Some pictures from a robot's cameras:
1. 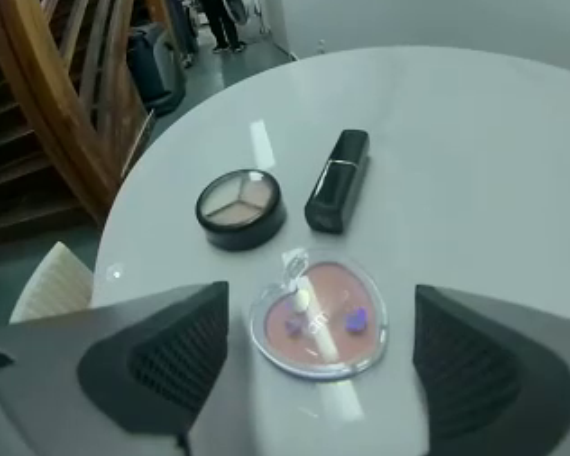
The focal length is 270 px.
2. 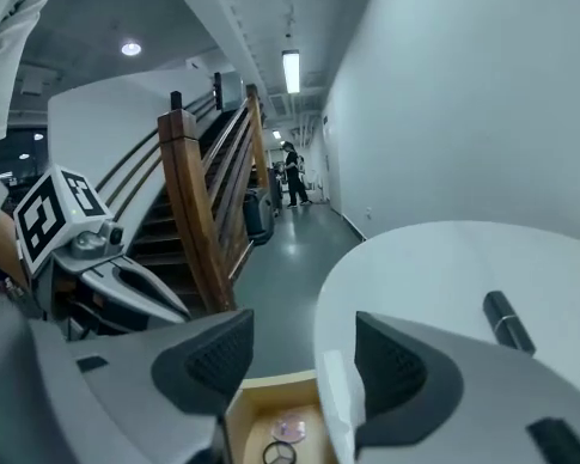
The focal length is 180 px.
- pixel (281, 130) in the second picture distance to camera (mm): 4233
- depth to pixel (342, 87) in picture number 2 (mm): 1873
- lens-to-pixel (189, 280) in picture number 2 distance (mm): 1450
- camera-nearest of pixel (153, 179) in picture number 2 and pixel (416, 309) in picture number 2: pixel (416, 309) in picture number 2
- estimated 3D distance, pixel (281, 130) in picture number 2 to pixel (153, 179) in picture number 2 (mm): 3227
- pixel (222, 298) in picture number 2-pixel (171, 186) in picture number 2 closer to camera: pixel (171, 186) in picture number 2
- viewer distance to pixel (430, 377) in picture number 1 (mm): 81
